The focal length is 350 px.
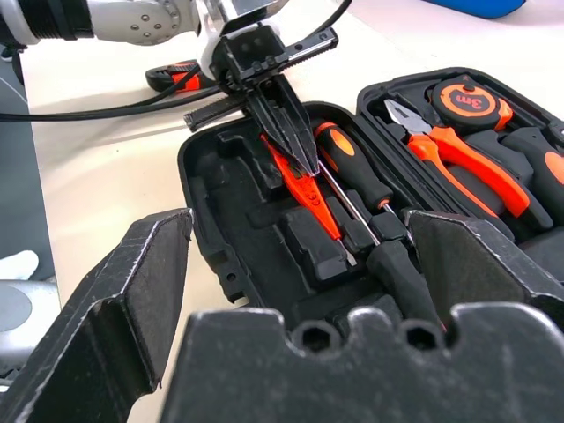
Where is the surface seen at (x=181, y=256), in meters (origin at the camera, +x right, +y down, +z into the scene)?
(-0.027, 0.013, 0.095)

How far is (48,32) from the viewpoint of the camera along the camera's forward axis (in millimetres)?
249

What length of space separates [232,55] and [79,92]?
0.20 meters

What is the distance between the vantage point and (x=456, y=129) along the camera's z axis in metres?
0.28

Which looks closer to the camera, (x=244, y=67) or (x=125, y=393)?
(x=125, y=393)

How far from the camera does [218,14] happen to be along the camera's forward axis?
8.32 inches

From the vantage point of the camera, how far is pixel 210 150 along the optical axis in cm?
26.1

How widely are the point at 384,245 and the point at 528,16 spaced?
47.6 cm

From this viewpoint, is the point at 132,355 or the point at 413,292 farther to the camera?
the point at 413,292

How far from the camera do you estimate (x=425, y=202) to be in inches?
8.81

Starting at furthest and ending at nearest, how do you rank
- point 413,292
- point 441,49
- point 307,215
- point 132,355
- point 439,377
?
point 441,49
point 307,215
point 413,292
point 132,355
point 439,377

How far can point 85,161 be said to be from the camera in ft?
0.90

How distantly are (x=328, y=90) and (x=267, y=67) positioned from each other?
0.14 meters

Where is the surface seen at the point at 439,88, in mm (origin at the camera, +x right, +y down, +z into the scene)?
(138, -105, 304)

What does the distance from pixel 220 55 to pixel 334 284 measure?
16.3cm

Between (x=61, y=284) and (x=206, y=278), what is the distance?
0.09 metres

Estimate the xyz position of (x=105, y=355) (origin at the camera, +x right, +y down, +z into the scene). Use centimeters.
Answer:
(-3.0, 2.5, 5.8)

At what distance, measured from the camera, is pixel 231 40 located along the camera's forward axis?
22.1 cm

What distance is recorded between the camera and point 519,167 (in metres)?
0.25

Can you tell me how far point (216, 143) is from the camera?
0.26 meters

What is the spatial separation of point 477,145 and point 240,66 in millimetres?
184

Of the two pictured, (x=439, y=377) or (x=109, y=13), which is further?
(x=109, y=13)

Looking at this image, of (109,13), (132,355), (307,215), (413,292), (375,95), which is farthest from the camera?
(375,95)
